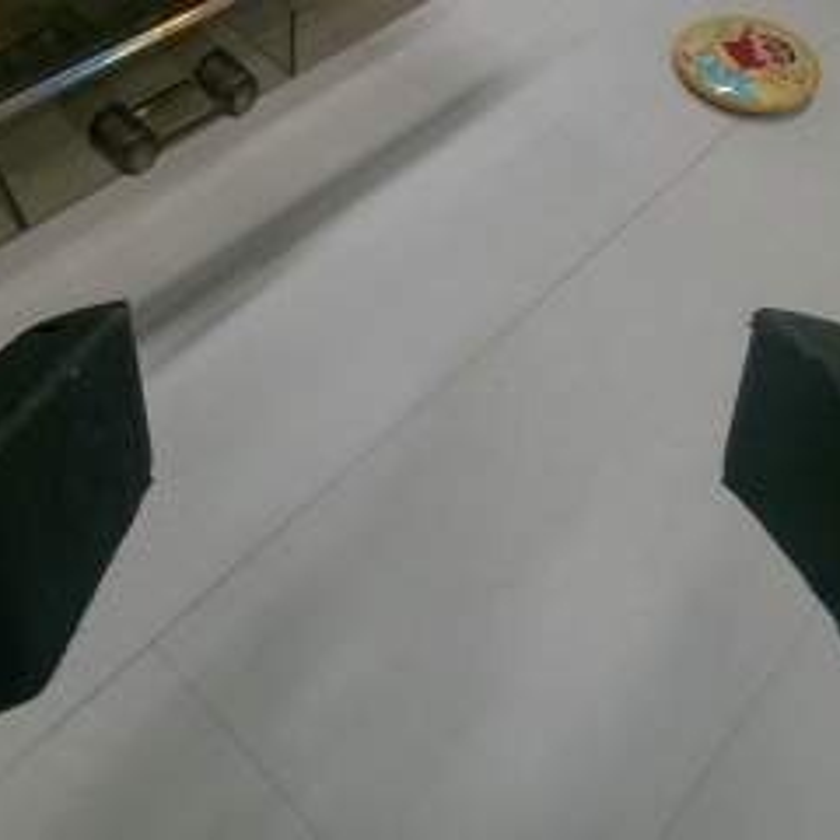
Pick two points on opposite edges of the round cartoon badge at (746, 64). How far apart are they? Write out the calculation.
Physical size: about 4.4 cm
Edge pixels: (677, 64), (817, 64)
Size in the image = 817 - 677 = 140 px
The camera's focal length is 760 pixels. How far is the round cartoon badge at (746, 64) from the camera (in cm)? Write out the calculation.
Distance = focal length * physical size / size in the image = 760 * 4.4 / 140 = 23.9 cm
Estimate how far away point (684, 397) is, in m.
0.181
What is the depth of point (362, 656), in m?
0.150
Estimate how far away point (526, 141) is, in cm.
21.8
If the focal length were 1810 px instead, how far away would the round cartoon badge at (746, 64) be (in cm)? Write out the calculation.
Distance = focal length * physical size / size in the image = 1810 * 4.4 / 140 = 56.9 cm
